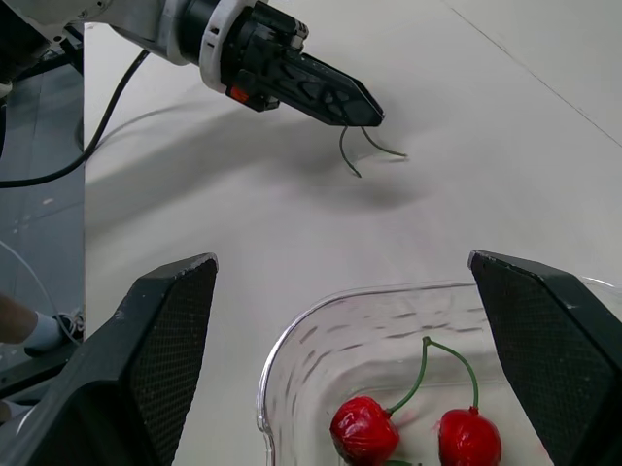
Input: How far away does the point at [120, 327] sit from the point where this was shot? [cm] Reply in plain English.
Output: It's 6.3 cm away.
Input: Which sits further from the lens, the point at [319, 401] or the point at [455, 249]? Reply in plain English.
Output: That's the point at [455, 249].
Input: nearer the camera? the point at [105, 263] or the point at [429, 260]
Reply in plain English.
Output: It looks like the point at [429, 260] is nearer.
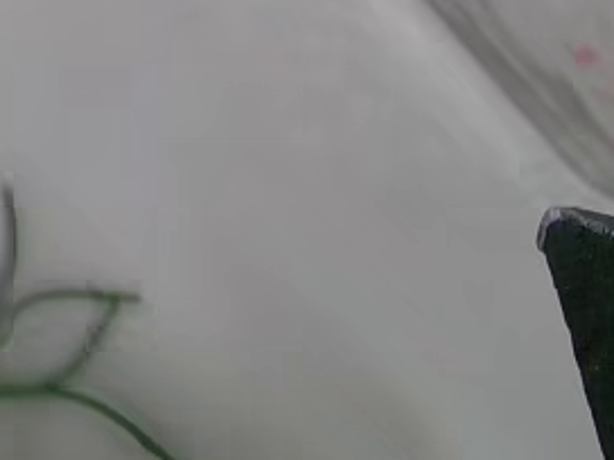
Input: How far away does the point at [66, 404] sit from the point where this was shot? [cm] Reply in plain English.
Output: It's 18.5 cm away.
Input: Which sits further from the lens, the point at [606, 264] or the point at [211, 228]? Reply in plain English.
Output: That's the point at [211, 228].
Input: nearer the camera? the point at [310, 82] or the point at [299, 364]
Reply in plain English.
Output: It looks like the point at [299, 364] is nearer.
